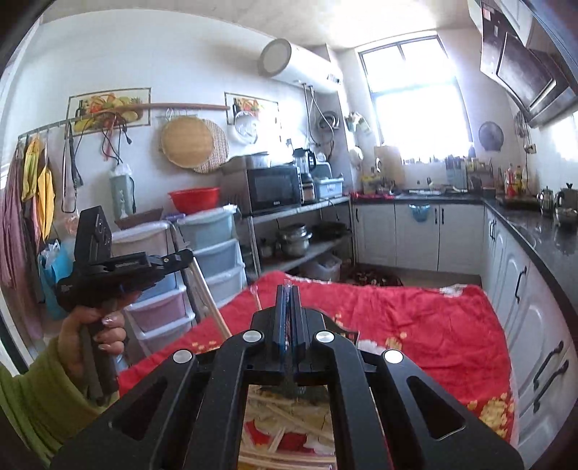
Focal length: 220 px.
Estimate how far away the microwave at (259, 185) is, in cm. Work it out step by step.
Real size ≈ 27.1 cm
Edge pixels: (258, 168), (262, 213)
Size in the image = √((262 − 258)² + (213 − 168)²) = 45 px
Distance = focal length × real size ÷ size in the image = 220 × 27.1 ÷ 45 = 132.5 cm
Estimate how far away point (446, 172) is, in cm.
175.3
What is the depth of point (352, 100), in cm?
222.8
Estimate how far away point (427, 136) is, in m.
1.856
